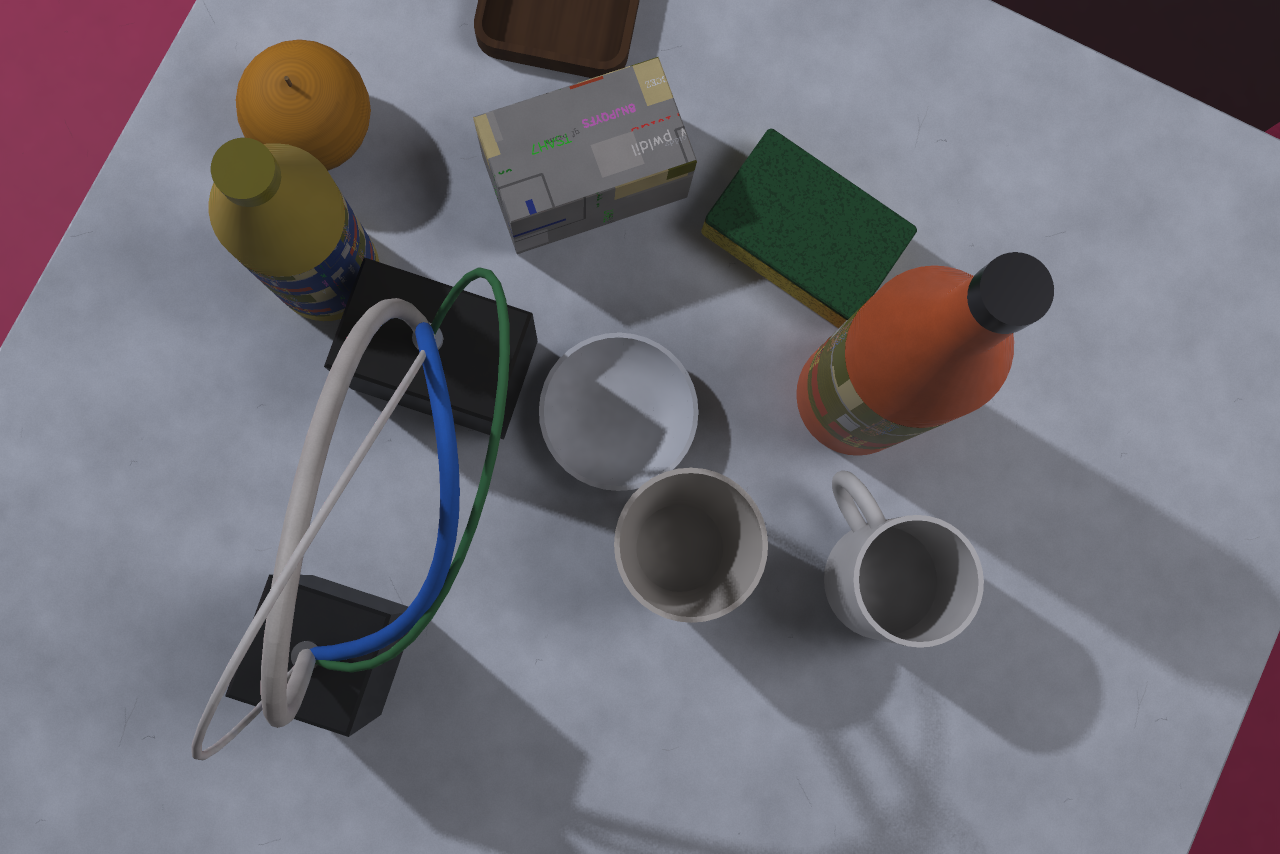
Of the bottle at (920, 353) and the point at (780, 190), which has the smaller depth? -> When the bottle at (920, 353) and the point at (780, 190) are compared by distance to the camera, the closer is the bottle at (920, 353).
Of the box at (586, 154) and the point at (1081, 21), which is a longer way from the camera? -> Given the box at (586, 154) and the point at (1081, 21), the farther one from the lens is the point at (1081, 21).
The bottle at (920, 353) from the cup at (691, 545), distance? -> Measured point to point, the bottle at (920, 353) and the cup at (691, 545) are 9.8 inches apart.
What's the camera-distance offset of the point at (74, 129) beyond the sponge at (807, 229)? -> Along the optical axis, the point at (74, 129) lies beyond the sponge at (807, 229) by 31.7 inches.
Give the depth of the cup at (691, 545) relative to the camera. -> From the look of it, the cup at (691, 545) is 31.0 inches from the camera.
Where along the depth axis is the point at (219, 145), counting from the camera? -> The point at (219, 145) is at a depth of 31.8 inches.
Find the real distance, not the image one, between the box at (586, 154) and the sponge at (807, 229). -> Between the box at (586, 154) and the sponge at (807, 229), the distance is 5.7 inches.
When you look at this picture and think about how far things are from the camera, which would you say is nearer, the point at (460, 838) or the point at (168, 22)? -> Of the point at (168, 22) and the point at (460, 838), the one nearer the lens is the point at (460, 838).
